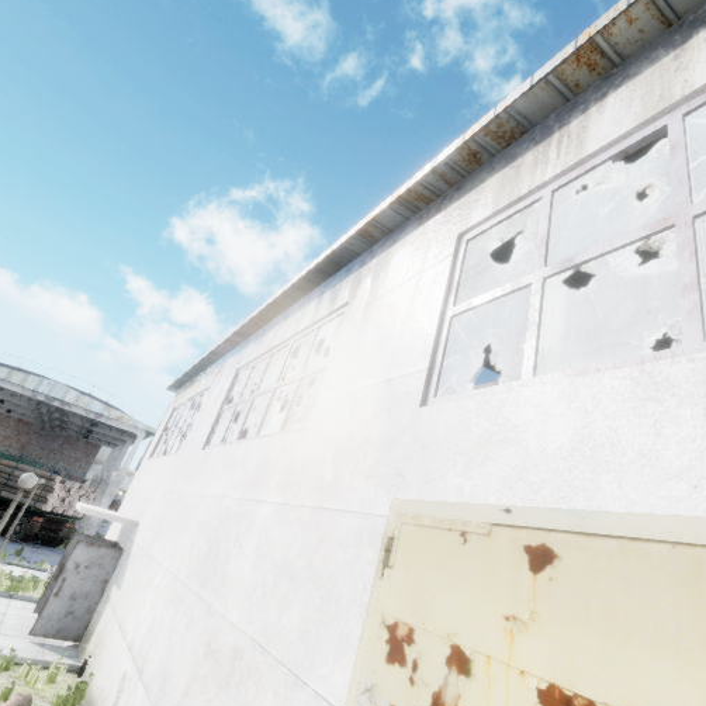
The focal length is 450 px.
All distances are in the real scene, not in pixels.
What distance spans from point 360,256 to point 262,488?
3895 millimetres

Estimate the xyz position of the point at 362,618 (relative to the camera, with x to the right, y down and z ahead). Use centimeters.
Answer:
(8, 202, 357)

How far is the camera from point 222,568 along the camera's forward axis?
641 cm

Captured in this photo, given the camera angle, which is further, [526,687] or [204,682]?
[204,682]

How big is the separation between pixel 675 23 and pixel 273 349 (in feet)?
26.5

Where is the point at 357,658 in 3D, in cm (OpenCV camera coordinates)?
(5, 219, 336)

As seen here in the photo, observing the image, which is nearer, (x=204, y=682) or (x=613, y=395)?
(x=613, y=395)

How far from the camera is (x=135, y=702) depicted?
693 cm

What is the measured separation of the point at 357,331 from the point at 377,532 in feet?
9.54

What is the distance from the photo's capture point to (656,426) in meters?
2.26

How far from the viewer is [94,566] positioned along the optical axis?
12.7 m

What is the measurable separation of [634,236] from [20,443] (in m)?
56.8

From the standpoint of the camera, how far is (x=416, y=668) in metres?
2.88

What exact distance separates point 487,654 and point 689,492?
1.38 metres

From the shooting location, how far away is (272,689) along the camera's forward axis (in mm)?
4177

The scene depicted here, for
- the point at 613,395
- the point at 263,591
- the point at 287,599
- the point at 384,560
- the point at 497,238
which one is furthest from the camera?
the point at 497,238

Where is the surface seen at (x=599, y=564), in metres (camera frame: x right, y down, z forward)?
(1.22, 1.03, 2.19)

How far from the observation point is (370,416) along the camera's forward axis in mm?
4815

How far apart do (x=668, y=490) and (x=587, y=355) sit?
802 cm

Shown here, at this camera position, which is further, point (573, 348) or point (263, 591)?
point (573, 348)

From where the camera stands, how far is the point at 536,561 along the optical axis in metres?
2.49

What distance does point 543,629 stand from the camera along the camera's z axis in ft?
7.56

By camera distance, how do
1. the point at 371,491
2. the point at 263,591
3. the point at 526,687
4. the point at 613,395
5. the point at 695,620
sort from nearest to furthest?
the point at 695,620
the point at 526,687
the point at 613,395
the point at 371,491
the point at 263,591
